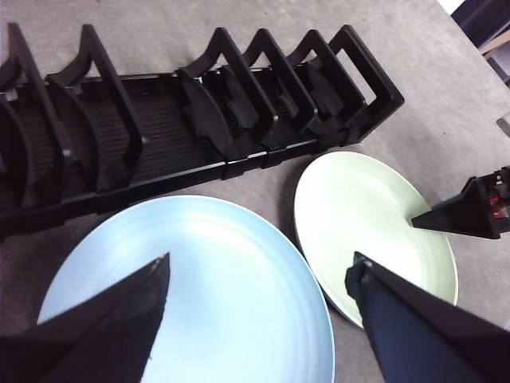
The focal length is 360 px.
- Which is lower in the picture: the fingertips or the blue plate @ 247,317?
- the blue plate @ 247,317
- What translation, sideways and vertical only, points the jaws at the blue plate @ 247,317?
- left: 11 millimeters, down: 122 millimeters
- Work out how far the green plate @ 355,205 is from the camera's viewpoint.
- ~406 millimeters
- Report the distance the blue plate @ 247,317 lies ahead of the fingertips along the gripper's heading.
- ~120 millimeters
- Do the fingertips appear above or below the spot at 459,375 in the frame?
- above
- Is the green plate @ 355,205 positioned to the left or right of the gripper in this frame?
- right
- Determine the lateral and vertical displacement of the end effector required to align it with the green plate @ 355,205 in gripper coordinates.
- right: 105 millimeters, down: 84 millimeters
